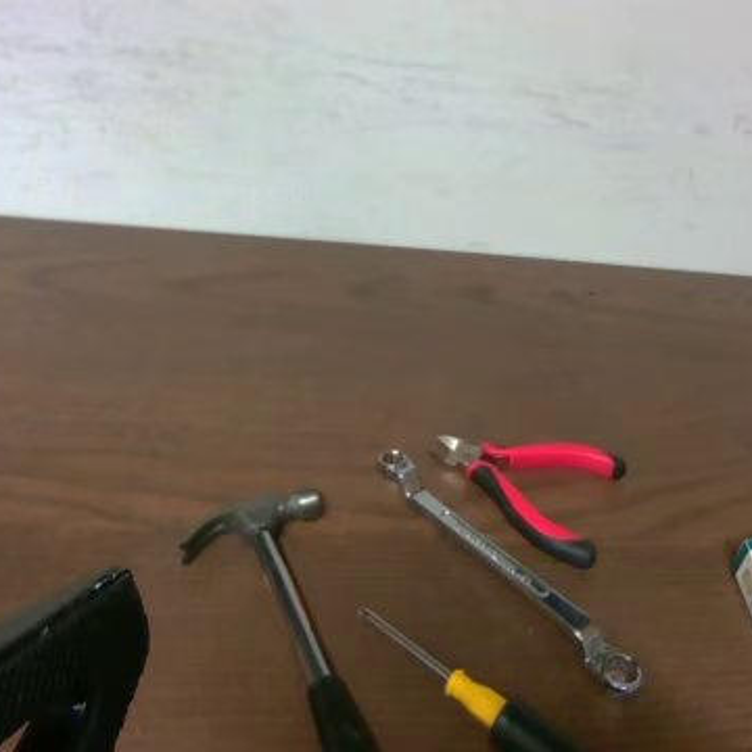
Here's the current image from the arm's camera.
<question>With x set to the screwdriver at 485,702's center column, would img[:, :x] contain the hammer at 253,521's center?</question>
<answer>yes</answer>
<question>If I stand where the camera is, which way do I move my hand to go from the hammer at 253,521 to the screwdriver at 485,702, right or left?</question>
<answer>right</answer>
